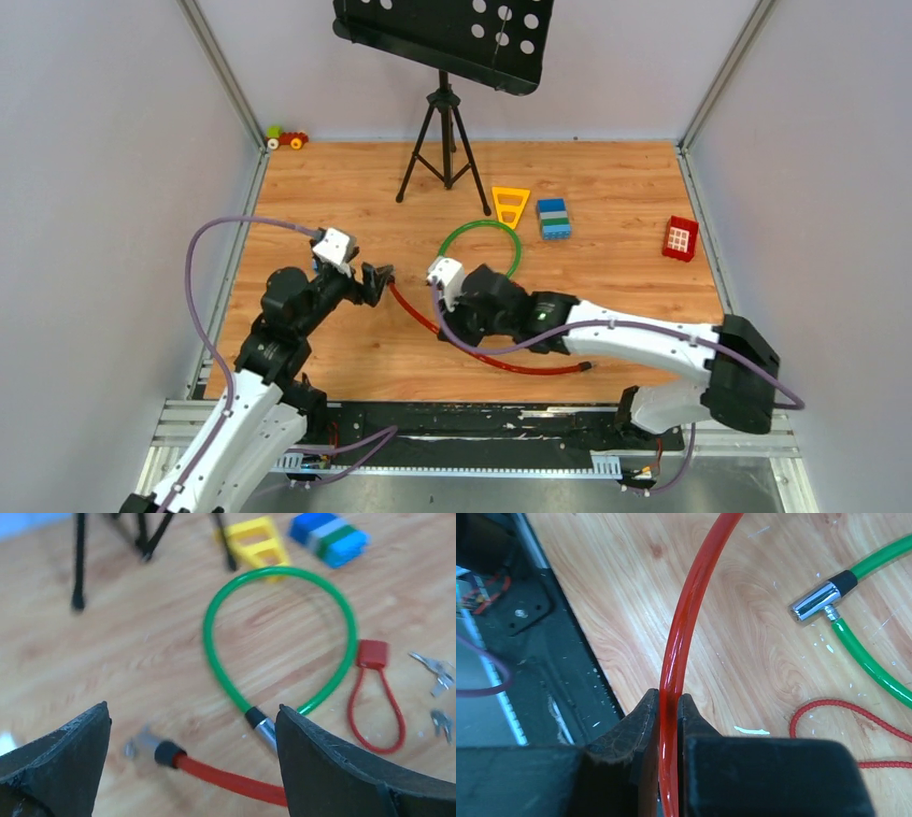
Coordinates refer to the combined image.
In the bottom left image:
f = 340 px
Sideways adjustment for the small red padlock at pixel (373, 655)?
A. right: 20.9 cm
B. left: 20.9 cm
A. right: 20.9 cm
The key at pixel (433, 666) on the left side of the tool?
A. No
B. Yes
A. No
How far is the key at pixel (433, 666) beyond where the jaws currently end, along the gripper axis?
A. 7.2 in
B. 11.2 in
A. 7.2 in
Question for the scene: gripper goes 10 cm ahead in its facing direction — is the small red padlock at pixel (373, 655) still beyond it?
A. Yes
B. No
A. Yes
